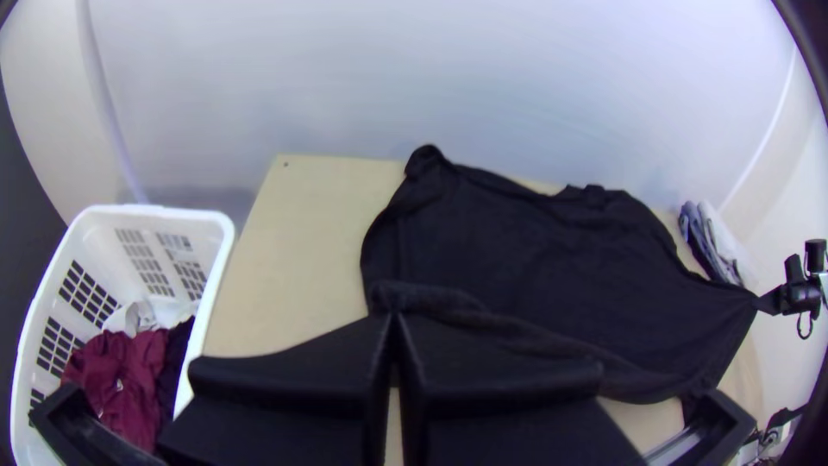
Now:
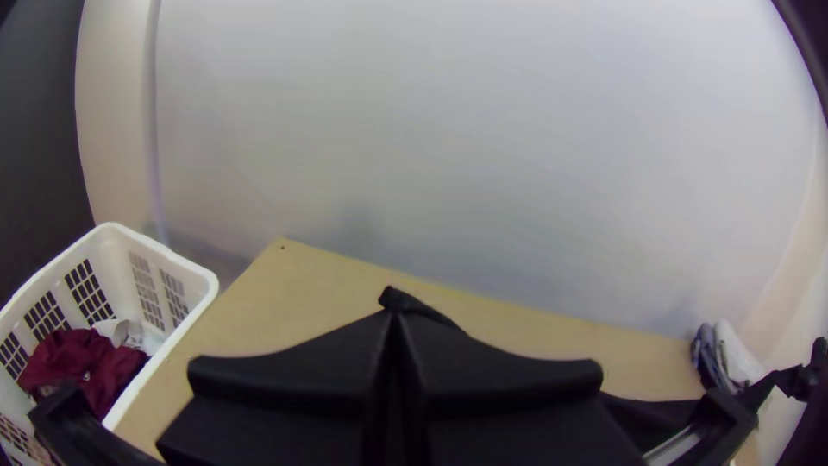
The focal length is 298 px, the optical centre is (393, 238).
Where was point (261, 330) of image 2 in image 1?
[300, 256]
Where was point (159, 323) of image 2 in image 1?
[166, 290]
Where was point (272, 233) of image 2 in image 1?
[264, 154]
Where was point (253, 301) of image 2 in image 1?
[278, 229]
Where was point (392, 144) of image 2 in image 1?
[388, 39]
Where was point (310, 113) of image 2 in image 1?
[292, 20]
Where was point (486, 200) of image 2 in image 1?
[488, 86]
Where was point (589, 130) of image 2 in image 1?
[582, 23]
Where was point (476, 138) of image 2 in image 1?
[475, 27]
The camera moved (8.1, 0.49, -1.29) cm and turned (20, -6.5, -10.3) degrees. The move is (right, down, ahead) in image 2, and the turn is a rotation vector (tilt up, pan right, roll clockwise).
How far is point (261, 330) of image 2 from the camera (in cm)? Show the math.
In image 1: (300, 256)
Lens distortion: too large to triangulate
Depth by eye: about 33.6 cm
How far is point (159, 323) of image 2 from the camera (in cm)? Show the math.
In image 1: (166, 290)
Lens distortion: too large to triangulate
Depth by eye: about 49.9 cm
